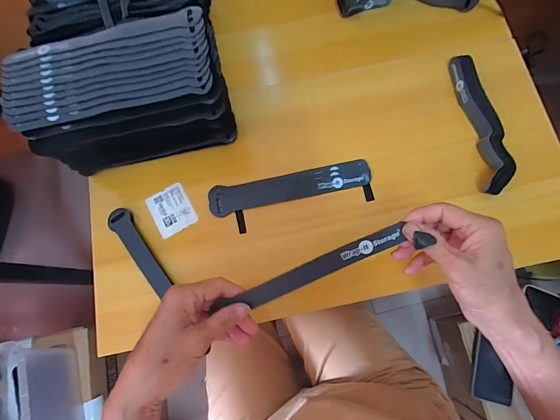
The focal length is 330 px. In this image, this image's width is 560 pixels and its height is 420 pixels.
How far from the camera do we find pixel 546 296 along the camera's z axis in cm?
64.1

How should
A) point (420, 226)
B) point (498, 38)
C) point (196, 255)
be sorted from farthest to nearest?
point (498, 38), point (196, 255), point (420, 226)

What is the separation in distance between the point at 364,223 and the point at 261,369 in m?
0.256

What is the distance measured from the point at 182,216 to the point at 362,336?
0.282 meters

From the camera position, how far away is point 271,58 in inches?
20.46

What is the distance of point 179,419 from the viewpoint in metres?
0.829

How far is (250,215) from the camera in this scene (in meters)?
0.405

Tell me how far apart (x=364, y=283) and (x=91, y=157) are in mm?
356

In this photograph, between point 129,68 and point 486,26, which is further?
point 486,26

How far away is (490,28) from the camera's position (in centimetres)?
44.5

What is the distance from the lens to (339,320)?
415mm

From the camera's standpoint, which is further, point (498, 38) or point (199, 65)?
point (498, 38)

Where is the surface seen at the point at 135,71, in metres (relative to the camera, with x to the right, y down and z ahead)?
(-0.143, -0.138, 0.331)

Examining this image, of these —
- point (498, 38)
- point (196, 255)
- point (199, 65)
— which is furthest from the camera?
point (498, 38)

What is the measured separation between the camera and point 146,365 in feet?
0.796

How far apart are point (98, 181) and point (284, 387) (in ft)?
1.261

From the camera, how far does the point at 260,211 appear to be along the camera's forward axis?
0.406 m

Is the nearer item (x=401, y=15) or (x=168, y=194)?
(x=168, y=194)

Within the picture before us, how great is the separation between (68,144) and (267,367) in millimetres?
378

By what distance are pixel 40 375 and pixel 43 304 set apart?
810 mm

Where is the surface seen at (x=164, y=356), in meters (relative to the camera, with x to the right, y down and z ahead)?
(-0.087, 0.110, 0.249)

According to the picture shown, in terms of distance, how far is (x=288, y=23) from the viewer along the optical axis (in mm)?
500

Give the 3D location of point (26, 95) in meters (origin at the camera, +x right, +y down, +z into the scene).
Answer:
(-0.245, -0.111, 0.325)
